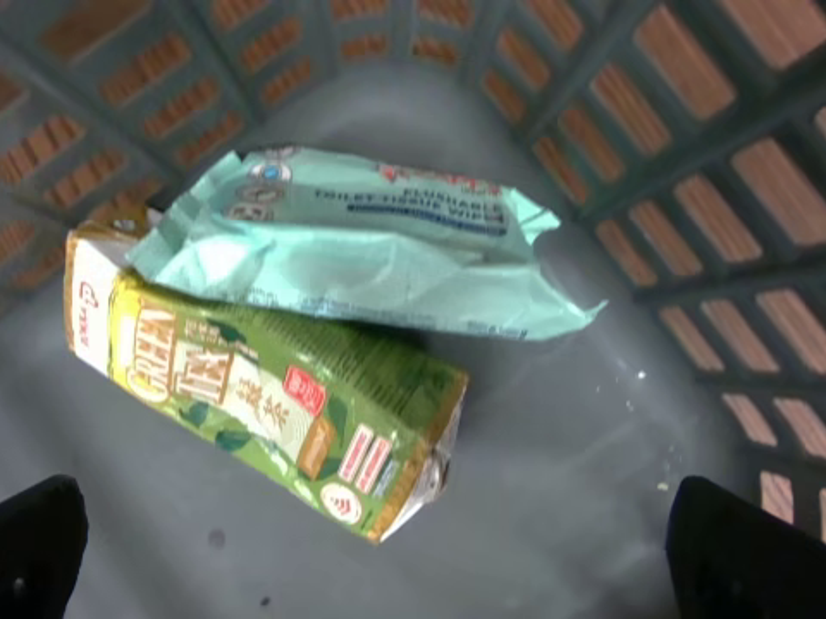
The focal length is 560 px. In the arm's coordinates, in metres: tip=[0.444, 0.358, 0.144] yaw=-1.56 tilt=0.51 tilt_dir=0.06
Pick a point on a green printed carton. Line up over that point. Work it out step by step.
Green printed carton: pixel (314, 396)
Where the gripper would land: (369, 440)
Error right in the image ≈ -0.017 m
Error up in the image ≈ 0.011 m
Image right, in the arm's axes = (cos(yaw), sin(yaw)) = (cos(-1.56), sin(-1.56)) = (0.011, -1.000)
Image up, in the arm's axes = (-sin(yaw), cos(yaw)) = (1.000, 0.011)
Move = error right * image right + error up * image up = -0.017 * (0.011, -1.000) + 0.011 * (1.000, 0.011) = (0.011, 0.017) m
New position = tip + move = (0.444, 0.358) + (0.011, 0.017) = (0.455, 0.375) m
Length of the move = sqrt(0.011^2 + 0.017^2) = 0.02025 m
Lined up before the move (within 0.02 m)? 0.02025 >= 0.02, so no
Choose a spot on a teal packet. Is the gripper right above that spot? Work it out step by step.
Teal packet: pixel (324, 234)
Where the gripper would land: (369, 440)
Error right in the image ≈ -0.013 m
Error up in the image ≈ 0.058 m
Image right, in the arm's axes = (cos(yaw), sin(yaw)) = (cos(-1.56), sin(-1.56)) = (0.011, -1.000)
Image up, in the arm's axes = (-sin(yaw), cos(yaw)) = (1.000, 0.011)
Move = error right * image right + error up * image up = -0.013 * (0.011, -1.000) + 0.058 * (1.000, 0.011) = (0.058, 0.014) m
New position = tip + move = (0.444, 0.358) + (0.058, 0.014) = (0.502, 0.372) m
Length of the move = sqrt(0.058^2 + 0.014^2) = 0.060 m
Lined up (within 0.02 m)? 0.060 >= 0.02, so no
